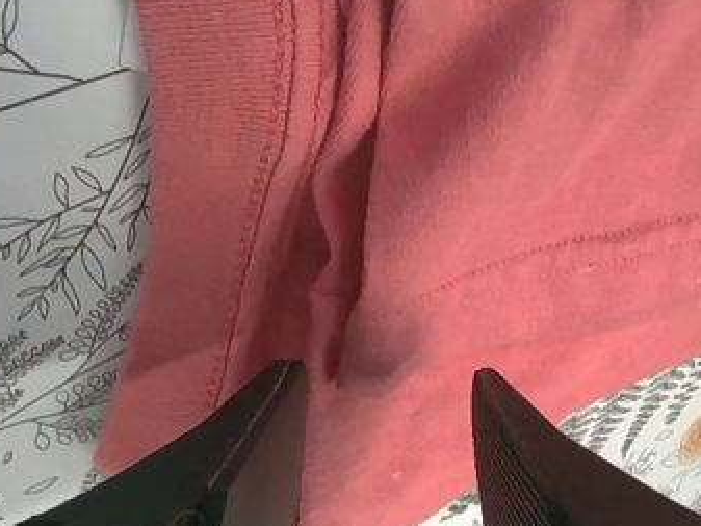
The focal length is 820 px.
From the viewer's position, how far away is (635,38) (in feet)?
0.461

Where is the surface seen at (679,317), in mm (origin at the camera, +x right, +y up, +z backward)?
(79, -13, -193)

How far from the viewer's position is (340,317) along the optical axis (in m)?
0.152

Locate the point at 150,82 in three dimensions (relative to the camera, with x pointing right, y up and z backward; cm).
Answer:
(-3.0, 2.7, -12.3)

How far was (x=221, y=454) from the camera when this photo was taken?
9.8cm

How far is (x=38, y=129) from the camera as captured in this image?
123 mm

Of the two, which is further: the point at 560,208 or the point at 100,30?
the point at 560,208

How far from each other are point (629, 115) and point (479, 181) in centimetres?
3.7

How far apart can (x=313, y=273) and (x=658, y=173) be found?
0.074m

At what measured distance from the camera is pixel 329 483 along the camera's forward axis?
0.533ft

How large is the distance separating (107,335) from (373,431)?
0.178 feet

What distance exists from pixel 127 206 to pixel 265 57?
0.034m

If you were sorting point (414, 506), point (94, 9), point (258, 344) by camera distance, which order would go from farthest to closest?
point (414, 506)
point (258, 344)
point (94, 9)

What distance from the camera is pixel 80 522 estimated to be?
7.6cm

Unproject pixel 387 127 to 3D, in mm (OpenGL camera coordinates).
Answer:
(6, 23, -139)

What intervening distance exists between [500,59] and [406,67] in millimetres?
15

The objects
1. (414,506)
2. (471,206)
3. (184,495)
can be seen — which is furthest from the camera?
(414,506)

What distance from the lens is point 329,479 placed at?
0.532 ft

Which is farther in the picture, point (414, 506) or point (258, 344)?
point (414, 506)

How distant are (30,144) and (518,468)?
0.085m

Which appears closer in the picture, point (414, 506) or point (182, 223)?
point (182, 223)

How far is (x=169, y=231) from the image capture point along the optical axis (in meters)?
0.140

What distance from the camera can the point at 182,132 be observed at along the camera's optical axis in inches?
5.11
